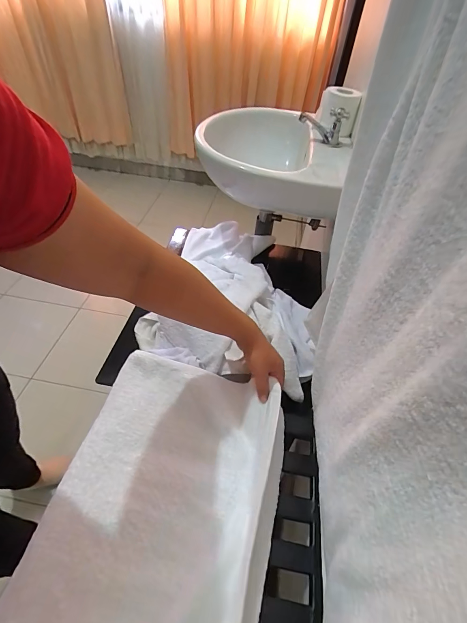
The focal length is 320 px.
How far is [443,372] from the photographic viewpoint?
194 millimetres

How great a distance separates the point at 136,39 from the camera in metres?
1.892

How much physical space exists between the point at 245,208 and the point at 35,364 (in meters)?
1.561

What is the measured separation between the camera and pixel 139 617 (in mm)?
387

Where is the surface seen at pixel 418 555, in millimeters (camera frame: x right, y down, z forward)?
(126, 166, 216)

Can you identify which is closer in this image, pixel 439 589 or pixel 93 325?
pixel 439 589

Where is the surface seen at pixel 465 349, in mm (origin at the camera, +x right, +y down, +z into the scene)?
(130, 22, 179)

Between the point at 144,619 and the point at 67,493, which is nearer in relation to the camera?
the point at 144,619

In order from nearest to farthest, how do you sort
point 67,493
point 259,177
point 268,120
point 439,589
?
point 439,589 < point 67,493 < point 259,177 < point 268,120

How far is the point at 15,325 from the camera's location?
1.482m

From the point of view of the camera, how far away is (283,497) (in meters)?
0.505

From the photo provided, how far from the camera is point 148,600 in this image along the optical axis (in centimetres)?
39.7

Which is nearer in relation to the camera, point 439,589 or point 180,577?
point 439,589

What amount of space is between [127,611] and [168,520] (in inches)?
4.01

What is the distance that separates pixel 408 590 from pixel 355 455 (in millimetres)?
110

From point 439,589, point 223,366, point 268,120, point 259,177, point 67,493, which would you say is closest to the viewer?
point 439,589

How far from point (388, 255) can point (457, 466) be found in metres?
0.200

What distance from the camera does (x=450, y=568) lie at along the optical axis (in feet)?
0.597

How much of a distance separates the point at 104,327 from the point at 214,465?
123.6 centimetres

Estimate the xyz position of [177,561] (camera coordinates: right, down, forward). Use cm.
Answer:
(-7.4, 33.4, 42.5)

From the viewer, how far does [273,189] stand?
72.9cm

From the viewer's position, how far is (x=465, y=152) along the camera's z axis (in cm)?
21.5

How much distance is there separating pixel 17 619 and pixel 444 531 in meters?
0.484
